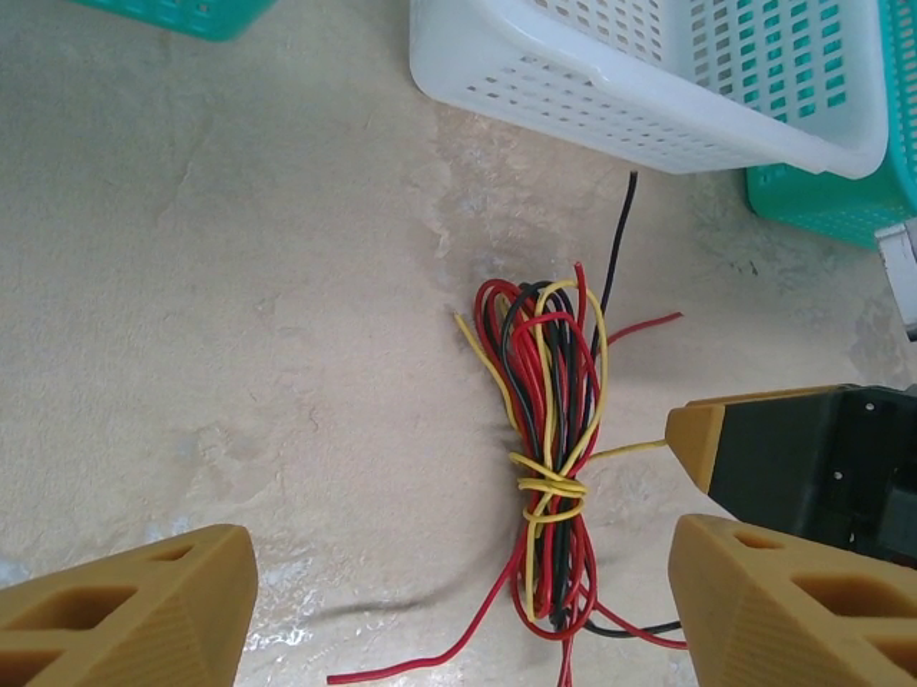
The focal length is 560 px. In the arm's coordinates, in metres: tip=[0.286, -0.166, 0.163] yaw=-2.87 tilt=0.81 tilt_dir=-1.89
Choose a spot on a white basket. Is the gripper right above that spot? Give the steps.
White basket: at (679, 86)
Where the gripper would land: (265, 485)
Gap right in the image ≈ 0.114 m
Gap up in the image ≈ 0.149 m
Image right, in the arm's axes = (cos(yaw), sin(yaw)) = (cos(-2.87), sin(-2.87)) = (-0.963, -0.268)
Image up, in the arm's axes = (-sin(yaw), cos(yaw)) = (0.268, -0.963)
Move = gap right × image right + gap up × image up = 0.114 × (-0.963, -0.268) + 0.149 × (0.268, -0.963) = (-0.070, -0.174) m
Target = tip + move = (0.286, -0.166) + (-0.070, -0.174) = (0.216, -0.340) m
Length of the move = √((-0.070)² + (-0.174)²) = 0.188 m
Lined up (within 0.02 m)? 0.188 ≥ 0.02, so no
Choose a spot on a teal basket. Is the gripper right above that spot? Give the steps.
Teal basket: at (826, 203)
Where the gripper would land: (265, 485)
Gap right in the image ≈ 0.315 m
Gap up in the image ≈ 0.168 m
Image right, in the arm's axes = (cos(yaw), sin(yaw)) = (cos(-2.87), sin(-2.87)) = (-0.963, -0.268)
Image up, in the arm's axes = (-sin(yaw), cos(yaw)) = (0.268, -0.963)
Move = gap right × image right + gap up × image up = 0.315 × (-0.963, -0.268) + 0.168 × (0.268, -0.963) = (-0.258, -0.246) m
Target = tip + move = (0.286, -0.166) + (-0.258, -0.246) = (0.028, -0.412) m
Length of the move = √((-0.258)² + (-0.246)²) = 0.356 m
Lined up (within 0.02 m)? 0.356 ≥ 0.02, so no
